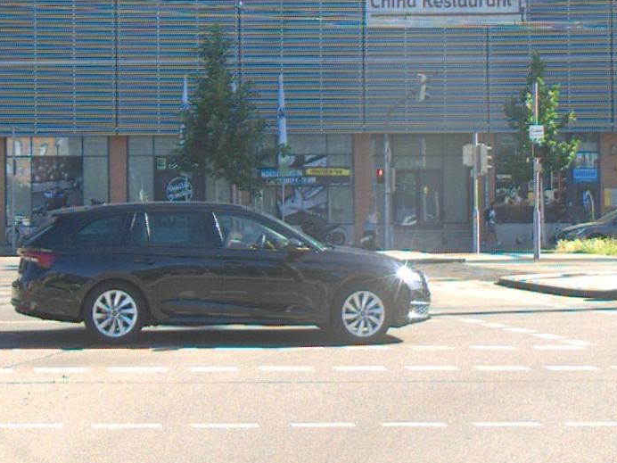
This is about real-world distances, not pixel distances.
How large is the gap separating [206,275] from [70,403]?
4388mm

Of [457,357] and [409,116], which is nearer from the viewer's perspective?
[457,357]

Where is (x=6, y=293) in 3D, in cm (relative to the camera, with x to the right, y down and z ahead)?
(-314, 61, 1482)

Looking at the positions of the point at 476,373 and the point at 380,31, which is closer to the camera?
the point at 476,373

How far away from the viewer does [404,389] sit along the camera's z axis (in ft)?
39.8

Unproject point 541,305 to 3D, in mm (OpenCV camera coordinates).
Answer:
(3374, 1019, 21297)

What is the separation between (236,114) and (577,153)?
1756 centimetres

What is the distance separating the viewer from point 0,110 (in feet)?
203

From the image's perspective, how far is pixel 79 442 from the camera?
9278mm

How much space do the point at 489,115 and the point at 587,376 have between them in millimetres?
50561

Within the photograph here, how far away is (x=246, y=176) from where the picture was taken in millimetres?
54914

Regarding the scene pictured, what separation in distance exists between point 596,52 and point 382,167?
546 inches

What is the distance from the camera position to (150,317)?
15.2 metres

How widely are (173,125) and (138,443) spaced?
53.4 m

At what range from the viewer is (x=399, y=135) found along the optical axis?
65.6m

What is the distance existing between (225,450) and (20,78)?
54478 mm

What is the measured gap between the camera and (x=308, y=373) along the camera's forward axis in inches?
512

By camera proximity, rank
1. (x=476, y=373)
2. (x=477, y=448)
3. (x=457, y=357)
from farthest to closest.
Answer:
(x=457, y=357)
(x=476, y=373)
(x=477, y=448)

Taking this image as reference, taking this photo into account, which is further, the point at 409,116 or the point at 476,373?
the point at 409,116

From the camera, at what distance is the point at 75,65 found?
203ft

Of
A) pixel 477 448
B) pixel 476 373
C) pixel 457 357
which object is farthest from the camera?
pixel 457 357

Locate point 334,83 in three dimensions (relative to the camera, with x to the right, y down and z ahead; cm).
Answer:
(114, -611, 6263)

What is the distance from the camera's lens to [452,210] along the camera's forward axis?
216ft
